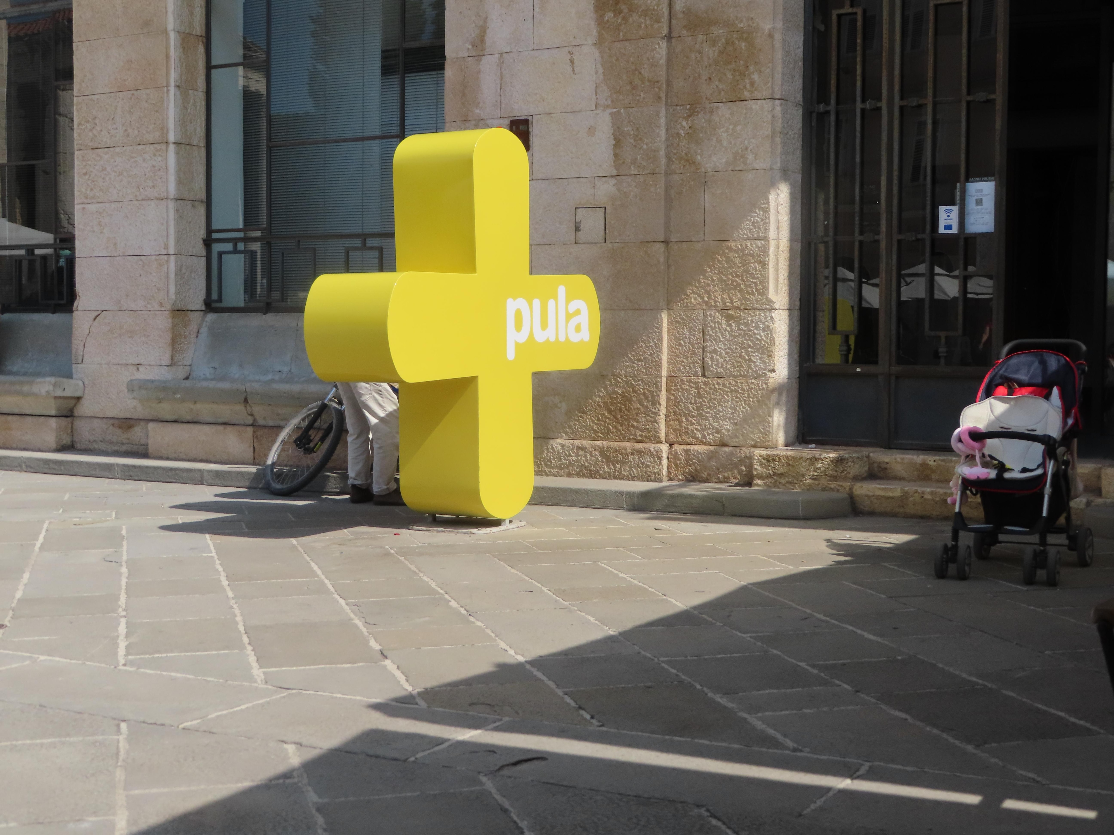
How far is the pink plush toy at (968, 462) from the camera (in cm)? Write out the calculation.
Edges: (959, 426), (955, 505)
True size ≈ 40.2 cm
Size in pixels = √((959 − 955)² + (505 − 426)²) = 79 px
Focal length ≈ 1300 px
Depth = focal length × true size / size in pixels = 1300 × 40.2 / 79 = 661.5 cm
